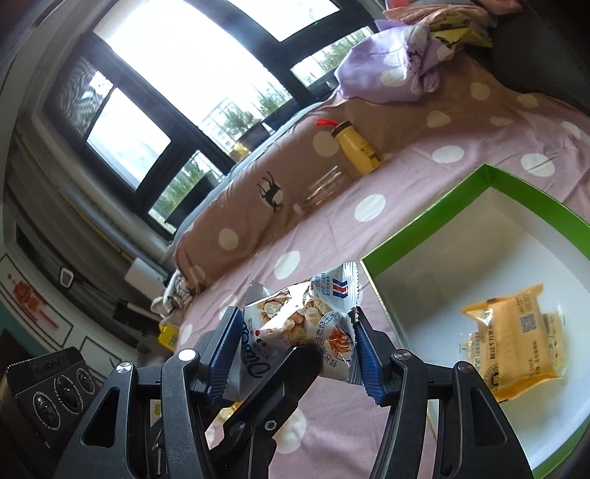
closer: the point at (270, 329) or the point at (186, 339) - the point at (270, 329)
closer: the point at (371, 402) or the point at (271, 59) - the point at (371, 402)
closer: the point at (264, 153) or the point at (355, 104) - the point at (355, 104)
the point at (396, 374) range from camera - 70mm
